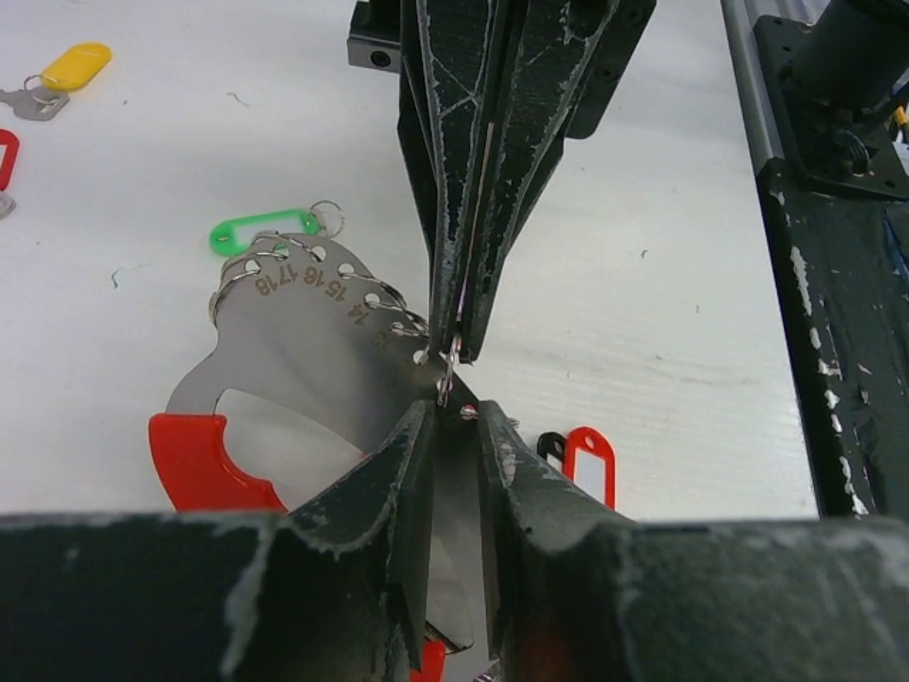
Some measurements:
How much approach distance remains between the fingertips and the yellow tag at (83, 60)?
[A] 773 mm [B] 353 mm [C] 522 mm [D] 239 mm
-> [D] 239 mm
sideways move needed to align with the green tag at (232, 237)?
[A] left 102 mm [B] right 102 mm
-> [A] left 102 mm
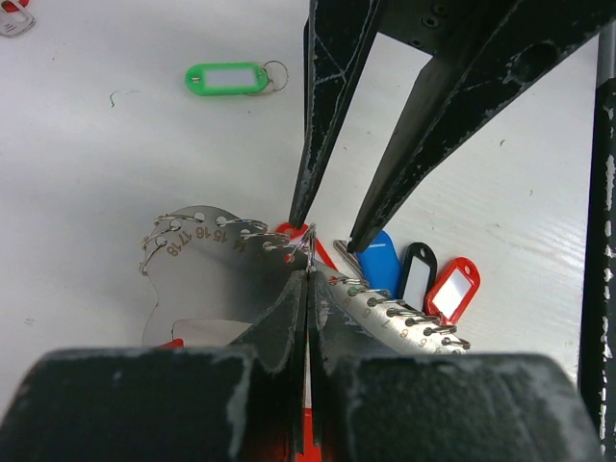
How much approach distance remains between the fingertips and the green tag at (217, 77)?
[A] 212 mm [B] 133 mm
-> [B] 133 mm
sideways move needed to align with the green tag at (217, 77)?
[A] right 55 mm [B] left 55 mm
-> [B] left 55 mm
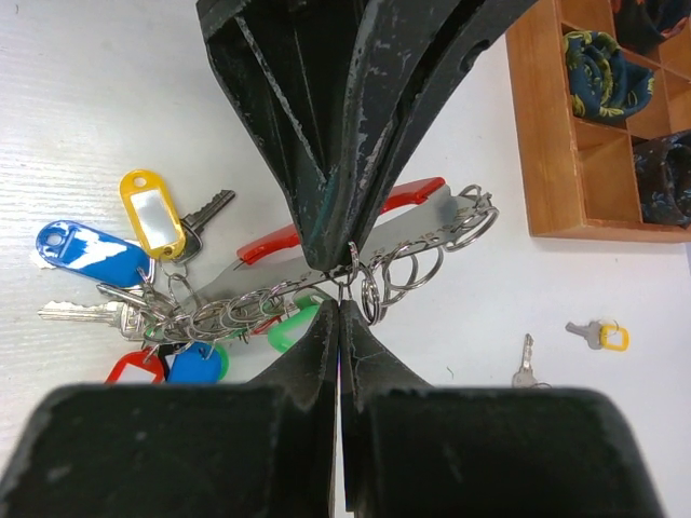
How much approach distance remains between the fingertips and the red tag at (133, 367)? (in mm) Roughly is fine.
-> 5 mm.
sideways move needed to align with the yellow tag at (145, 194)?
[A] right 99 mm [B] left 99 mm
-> [B] left 99 mm
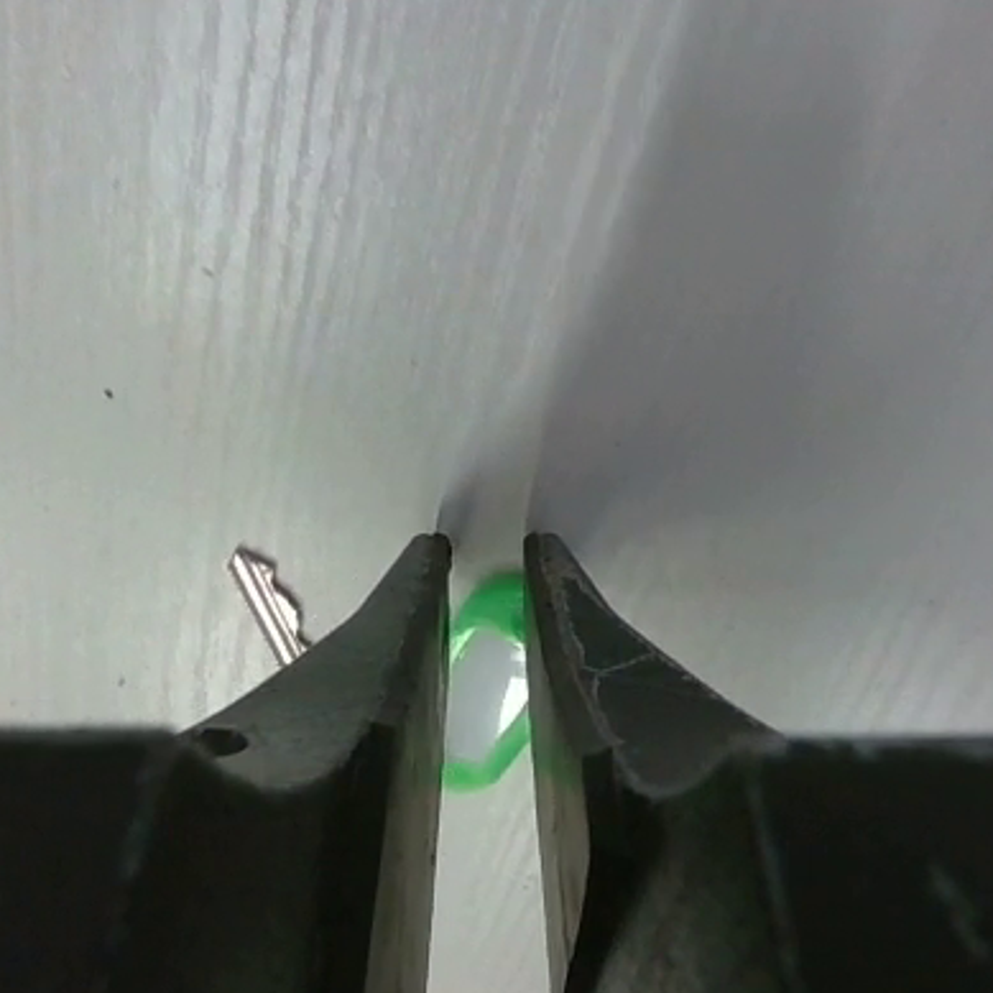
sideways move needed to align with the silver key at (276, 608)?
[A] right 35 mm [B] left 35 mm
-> [B] left 35 mm
